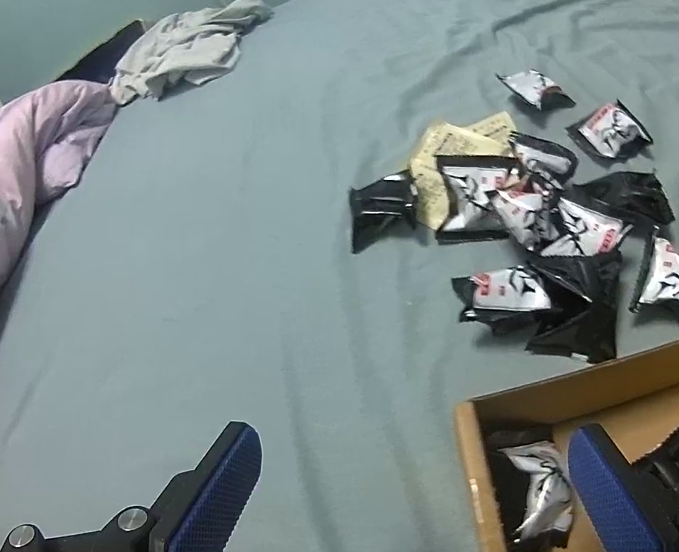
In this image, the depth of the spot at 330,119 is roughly 17.2in.
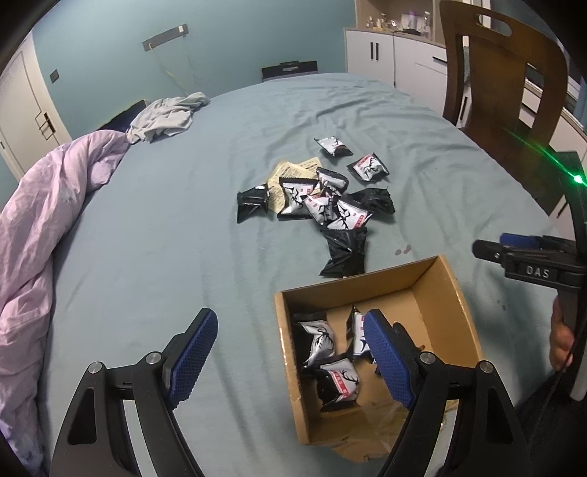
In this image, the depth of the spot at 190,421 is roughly 7.2in.
